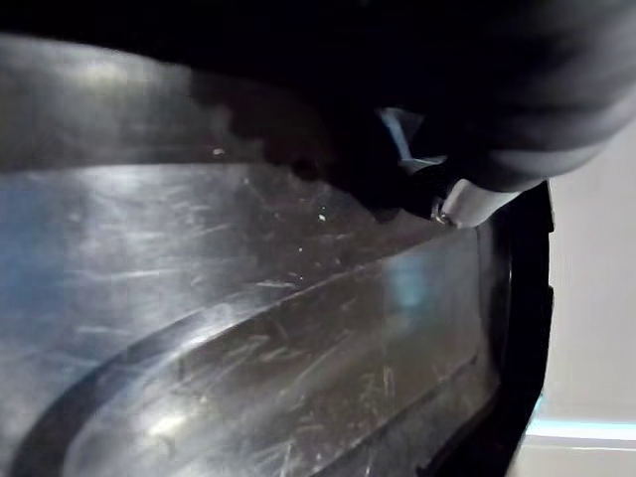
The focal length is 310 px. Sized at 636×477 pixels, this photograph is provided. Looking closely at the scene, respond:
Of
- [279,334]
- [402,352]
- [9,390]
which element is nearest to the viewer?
[9,390]

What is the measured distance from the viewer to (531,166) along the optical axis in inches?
2.14

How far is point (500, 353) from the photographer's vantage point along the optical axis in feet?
0.625

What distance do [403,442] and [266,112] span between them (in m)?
0.131

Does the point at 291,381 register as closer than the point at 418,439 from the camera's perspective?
Yes

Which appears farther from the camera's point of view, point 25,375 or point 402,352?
point 402,352

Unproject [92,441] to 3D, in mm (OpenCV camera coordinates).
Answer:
(-48, 39, 65)

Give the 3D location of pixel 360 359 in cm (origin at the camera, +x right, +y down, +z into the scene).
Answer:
(1.3, 3.5, 10.6)

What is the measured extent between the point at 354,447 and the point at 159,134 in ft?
0.361

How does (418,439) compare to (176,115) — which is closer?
(176,115)

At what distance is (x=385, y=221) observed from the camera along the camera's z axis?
0.388ft

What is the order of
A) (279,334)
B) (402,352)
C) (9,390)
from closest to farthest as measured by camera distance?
(9,390)
(279,334)
(402,352)

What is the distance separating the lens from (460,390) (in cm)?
15.5

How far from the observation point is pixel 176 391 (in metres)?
0.066

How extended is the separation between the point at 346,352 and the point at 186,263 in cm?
6.1

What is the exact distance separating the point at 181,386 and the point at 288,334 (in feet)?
0.095

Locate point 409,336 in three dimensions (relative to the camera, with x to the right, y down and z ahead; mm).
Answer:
(36, 33, 129)

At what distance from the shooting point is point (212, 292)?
0.067 meters

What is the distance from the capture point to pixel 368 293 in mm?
114

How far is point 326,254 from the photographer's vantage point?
98 mm

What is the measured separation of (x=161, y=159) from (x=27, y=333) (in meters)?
0.037

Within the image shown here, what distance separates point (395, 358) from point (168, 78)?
4.36 inches

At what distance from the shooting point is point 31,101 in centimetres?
4.6
